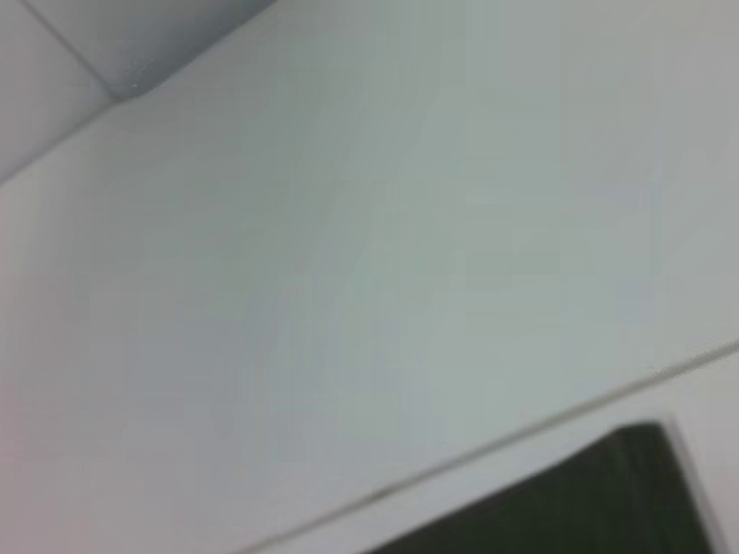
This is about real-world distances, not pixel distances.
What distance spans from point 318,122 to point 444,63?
10.9 centimetres

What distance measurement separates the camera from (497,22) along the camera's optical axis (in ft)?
1.882

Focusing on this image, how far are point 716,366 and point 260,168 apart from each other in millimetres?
403

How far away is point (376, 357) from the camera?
1.442 feet

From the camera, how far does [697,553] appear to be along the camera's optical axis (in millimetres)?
275

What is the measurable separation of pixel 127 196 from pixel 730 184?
1.782ft

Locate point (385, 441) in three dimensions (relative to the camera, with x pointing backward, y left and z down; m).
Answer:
(-0.400, -0.007, 0.074)

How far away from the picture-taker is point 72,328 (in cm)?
67.3

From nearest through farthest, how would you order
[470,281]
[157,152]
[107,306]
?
[470,281] < [107,306] < [157,152]

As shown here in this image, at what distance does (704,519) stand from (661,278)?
0.349 ft

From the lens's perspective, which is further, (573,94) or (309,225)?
(309,225)

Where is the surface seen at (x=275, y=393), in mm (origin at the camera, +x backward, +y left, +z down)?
(-471, 49, 61)

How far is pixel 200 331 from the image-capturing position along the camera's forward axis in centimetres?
55.8

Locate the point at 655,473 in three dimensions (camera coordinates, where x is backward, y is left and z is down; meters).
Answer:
(-0.299, -0.095, 0.066)

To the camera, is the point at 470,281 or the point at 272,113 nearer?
the point at 470,281

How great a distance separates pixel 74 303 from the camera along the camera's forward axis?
700 millimetres

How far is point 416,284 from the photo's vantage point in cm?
45.6

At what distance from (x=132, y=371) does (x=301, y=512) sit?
0.217 m

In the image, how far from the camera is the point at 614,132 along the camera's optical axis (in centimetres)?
43.6

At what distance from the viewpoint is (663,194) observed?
0.390 metres

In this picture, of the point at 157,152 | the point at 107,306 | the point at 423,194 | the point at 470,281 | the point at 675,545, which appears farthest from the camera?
the point at 157,152

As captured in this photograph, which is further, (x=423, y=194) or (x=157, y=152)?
(x=157, y=152)
